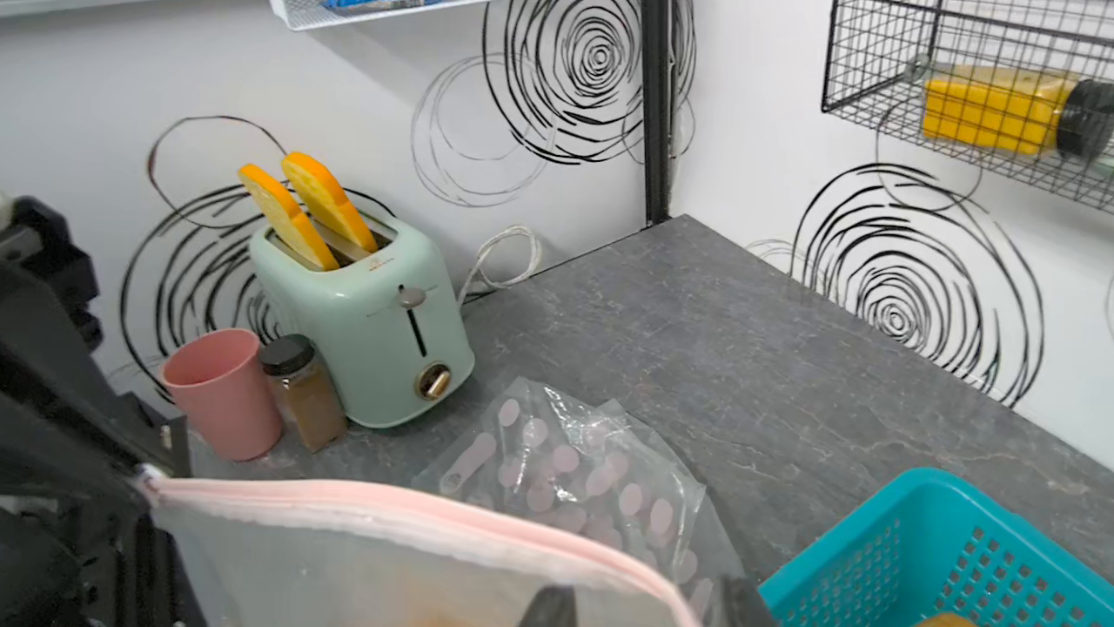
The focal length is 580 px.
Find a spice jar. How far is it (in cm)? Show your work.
Pixel: (298, 374)
Endpoints: (279, 338), (329, 443)
Span in the image = √((329 - 279)² + (443 - 338)²) = 116 px
Real span ≈ 10.9 cm
Depth = focal length · real span / span in the image = 580 · 10.9 / 116 = 54.5 cm
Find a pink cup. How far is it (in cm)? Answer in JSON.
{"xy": [211, 374], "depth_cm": 55.7}
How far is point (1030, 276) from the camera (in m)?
0.57
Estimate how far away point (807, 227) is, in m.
0.78
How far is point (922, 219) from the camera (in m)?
0.64
